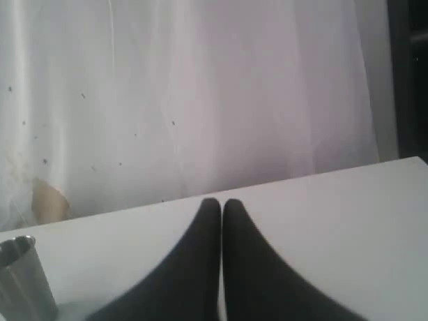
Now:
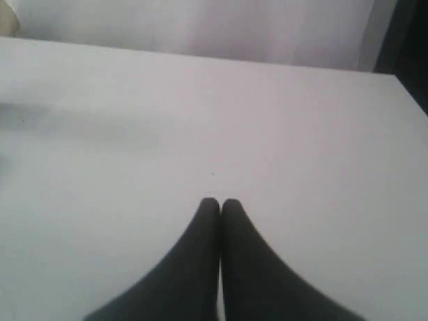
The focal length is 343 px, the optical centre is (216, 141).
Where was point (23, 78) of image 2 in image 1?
[79, 262]
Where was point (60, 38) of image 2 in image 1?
[104, 205]
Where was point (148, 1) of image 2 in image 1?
[172, 154]
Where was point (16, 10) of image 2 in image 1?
[64, 193]
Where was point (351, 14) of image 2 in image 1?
[355, 115]
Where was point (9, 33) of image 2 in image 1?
[61, 215]
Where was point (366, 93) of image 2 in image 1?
[397, 188]
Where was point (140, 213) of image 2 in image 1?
out of view
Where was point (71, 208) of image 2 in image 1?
out of view
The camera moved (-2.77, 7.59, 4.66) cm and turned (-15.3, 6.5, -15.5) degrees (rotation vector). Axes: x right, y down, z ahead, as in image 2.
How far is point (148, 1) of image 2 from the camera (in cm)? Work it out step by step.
In image 1: (172, 154)
Lens distortion: small
Corrected for the turn = (172, 154) rotated by (15.3, -6.5, 15.5) degrees = (141, 43)
Parallax in y = 43 - 1 = 42 px
Pixels from centre = 43 - 141 = -98 px
Depth = (focal length * move down - pixels from centre * move ahead) / parallax = (343 * 7.59 - (-98) * 4.66) / 42 = (2603.37 - (-456.68)) / 42 = 3060.05 / 42 = 72.9 cm
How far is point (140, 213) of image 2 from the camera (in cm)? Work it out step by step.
In image 1: out of view, so can't triangulate
Depth ~ 34.8 cm
